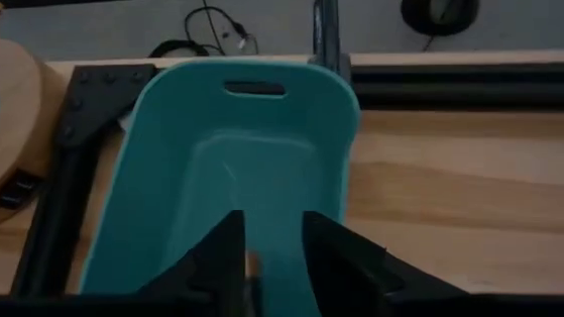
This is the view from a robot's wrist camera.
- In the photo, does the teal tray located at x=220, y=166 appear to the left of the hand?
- Yes.
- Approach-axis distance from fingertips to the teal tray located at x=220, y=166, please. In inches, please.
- About 3.6 in.
